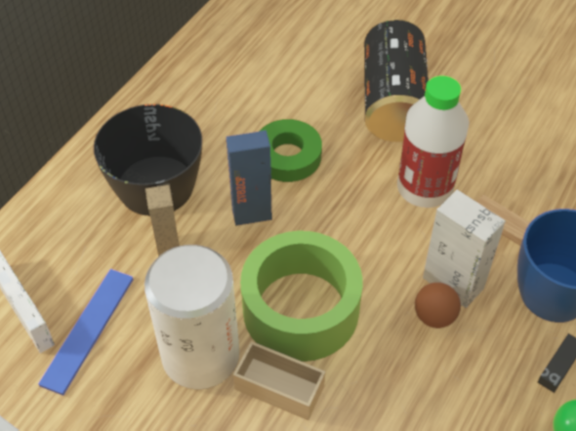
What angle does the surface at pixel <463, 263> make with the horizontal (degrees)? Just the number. 90
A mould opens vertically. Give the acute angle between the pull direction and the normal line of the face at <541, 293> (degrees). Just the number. 86
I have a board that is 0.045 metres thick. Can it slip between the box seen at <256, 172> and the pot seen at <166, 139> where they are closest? No
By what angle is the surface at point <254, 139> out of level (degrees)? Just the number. 0
